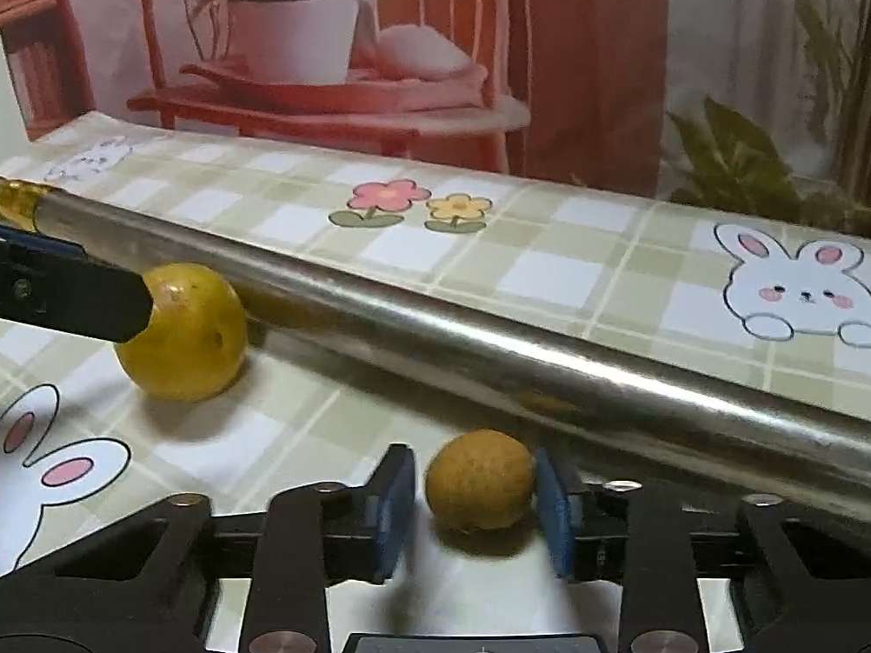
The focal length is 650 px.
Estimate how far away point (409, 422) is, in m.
0.204
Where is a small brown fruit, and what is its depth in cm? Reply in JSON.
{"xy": [478, 484], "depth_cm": 15.4}
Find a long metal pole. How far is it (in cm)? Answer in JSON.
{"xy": [714, 433], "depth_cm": 16.6}
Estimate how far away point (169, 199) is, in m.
0.352
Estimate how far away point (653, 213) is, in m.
0.313
